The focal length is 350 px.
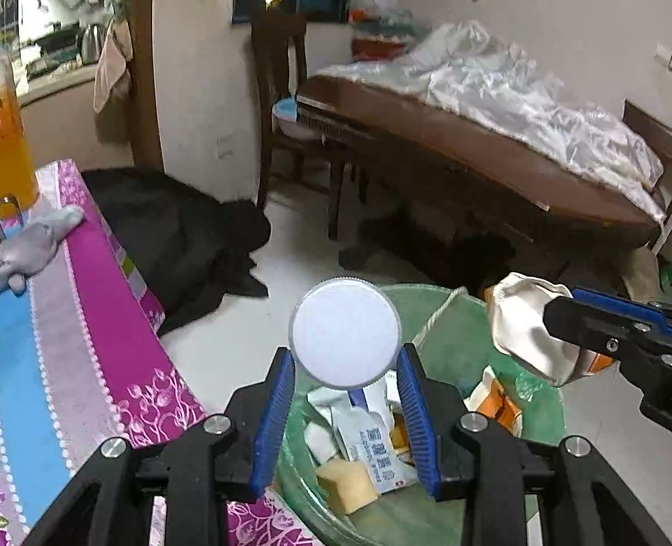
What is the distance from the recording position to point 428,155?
0.60 metres

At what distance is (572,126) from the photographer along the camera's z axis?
0.78 meters

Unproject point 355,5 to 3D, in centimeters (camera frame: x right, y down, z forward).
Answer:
(9.7, -154.3, 159.7)

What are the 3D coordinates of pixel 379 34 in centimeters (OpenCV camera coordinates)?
(21.4, -123.3, 150.9)

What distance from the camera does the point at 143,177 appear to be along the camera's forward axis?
50.94 inches

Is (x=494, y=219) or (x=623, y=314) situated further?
(x=494, y=219)

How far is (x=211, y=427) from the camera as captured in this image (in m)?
0.08

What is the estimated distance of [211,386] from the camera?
1025 mm

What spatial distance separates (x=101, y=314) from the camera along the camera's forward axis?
274 millimetres

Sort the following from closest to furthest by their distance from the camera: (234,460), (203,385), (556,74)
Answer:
(234,460)
(203,385)
(556,74)

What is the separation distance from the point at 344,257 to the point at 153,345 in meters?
1.21

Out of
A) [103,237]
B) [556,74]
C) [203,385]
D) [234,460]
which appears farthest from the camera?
[556,74]

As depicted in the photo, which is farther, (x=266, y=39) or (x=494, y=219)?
(x=266, y=39)

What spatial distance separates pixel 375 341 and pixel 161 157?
4.929 ft

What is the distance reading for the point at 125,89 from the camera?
1.05 metres

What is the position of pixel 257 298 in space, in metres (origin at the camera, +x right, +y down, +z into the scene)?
(-0.299, 0.097, 1.307)

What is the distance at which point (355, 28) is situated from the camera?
161.0 centimetres

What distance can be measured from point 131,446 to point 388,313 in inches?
3.61

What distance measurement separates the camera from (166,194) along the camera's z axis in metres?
1.29

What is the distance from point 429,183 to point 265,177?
1137 mm

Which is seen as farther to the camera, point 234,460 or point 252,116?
point 252,116

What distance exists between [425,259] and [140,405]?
1109 millimetres

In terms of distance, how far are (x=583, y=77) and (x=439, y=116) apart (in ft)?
3.51
